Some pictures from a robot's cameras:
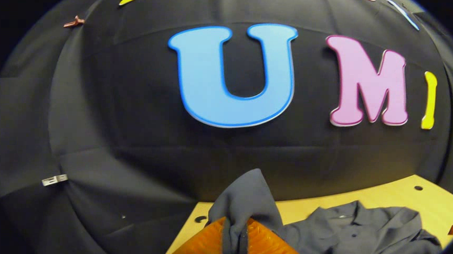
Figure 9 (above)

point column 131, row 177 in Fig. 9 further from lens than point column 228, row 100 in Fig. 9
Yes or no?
yes
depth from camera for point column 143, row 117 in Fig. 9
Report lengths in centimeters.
Roughly 44.4 centimeters.
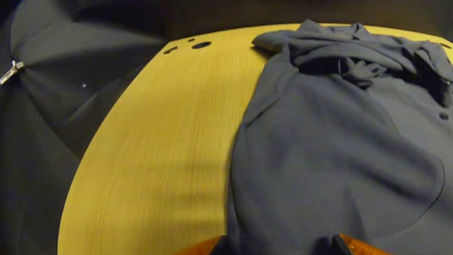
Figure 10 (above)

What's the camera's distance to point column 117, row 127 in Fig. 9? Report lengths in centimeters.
Looks like 45.9 centimeters.
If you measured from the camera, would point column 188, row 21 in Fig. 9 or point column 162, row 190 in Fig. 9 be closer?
Point column 188, row 21 in Fig. 9, by the look of it.
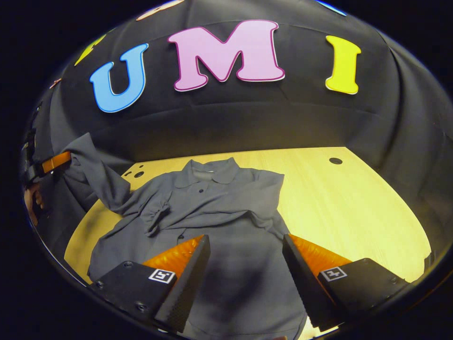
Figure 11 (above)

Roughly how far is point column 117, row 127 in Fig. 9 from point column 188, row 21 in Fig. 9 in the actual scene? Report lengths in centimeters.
About 41.9 centimeters.
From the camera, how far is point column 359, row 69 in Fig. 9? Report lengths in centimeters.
Close to 34.4 centimeters.
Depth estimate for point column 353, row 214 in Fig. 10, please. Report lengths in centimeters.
Its depth is about 12.9 centimeters.
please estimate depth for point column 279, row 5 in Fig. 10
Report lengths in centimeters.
It's roughly 51.2 centimeters from the lens.
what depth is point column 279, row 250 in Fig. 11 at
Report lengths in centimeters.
Somewhere near 23.3 centimeters.
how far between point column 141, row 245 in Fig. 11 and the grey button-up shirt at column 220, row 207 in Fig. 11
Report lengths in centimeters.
Just about 22.8 centimeters.
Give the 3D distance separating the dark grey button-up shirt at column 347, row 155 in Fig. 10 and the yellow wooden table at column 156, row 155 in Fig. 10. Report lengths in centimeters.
Around 20.6 centimeters.
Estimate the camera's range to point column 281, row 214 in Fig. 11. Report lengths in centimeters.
Somewhere near 31.6 centimeters.
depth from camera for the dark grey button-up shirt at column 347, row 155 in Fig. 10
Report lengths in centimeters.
Close to 16.9 centimeters.
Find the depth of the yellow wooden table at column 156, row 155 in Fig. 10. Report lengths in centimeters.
It's about 23.8 centimeters away.
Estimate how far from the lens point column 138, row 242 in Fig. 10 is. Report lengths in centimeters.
Close to 15.6 centimeters.
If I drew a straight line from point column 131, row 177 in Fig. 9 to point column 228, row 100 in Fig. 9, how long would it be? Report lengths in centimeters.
My estimate is 43.7 centimeters.
